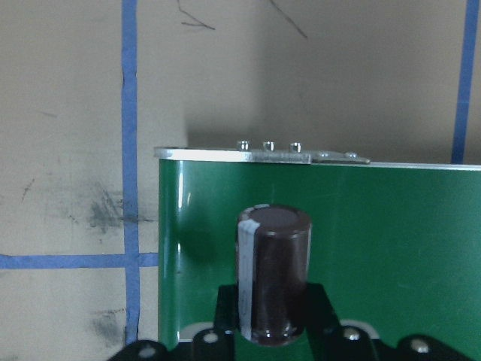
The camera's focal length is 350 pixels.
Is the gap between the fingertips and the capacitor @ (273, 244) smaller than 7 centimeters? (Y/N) Y
